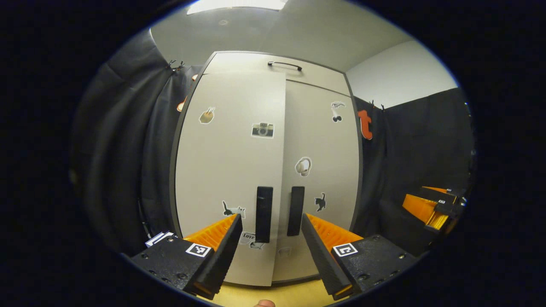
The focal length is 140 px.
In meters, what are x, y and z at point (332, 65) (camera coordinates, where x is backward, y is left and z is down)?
(-1.427, -0.888, -1.485)

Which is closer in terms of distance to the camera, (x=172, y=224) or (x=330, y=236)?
(x=330, y=236)

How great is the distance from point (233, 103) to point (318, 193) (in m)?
0.308

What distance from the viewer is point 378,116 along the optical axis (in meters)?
0.884

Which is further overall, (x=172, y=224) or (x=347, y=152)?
(x=172, y=224)

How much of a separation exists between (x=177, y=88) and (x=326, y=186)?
0.943 meters

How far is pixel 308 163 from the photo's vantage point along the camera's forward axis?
12.61 inches

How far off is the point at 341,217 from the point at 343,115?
13.77 inches

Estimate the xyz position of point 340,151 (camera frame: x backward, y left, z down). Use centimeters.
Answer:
(-34.5, -18.9, -1.4)

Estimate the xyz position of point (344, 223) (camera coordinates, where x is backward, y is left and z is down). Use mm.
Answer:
(-314, -215, 227)

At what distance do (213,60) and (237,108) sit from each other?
28.9 centimetres

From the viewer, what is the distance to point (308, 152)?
32.5 cm

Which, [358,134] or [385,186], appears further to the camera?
[385,186]

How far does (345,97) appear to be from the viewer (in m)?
0.392

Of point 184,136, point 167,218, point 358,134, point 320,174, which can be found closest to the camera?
point 184,136

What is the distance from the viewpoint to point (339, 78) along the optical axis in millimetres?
417

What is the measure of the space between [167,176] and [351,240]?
0.775m

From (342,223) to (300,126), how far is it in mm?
334

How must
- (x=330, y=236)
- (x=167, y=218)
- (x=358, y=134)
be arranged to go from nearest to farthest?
(x=330, y=236)
(x=358, y=134)
(x=167, y=218)

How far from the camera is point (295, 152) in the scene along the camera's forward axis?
318 mm

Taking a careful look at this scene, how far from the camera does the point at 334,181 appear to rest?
327mm

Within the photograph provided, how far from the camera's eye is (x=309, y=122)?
339mm

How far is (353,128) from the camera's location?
1.217 feet
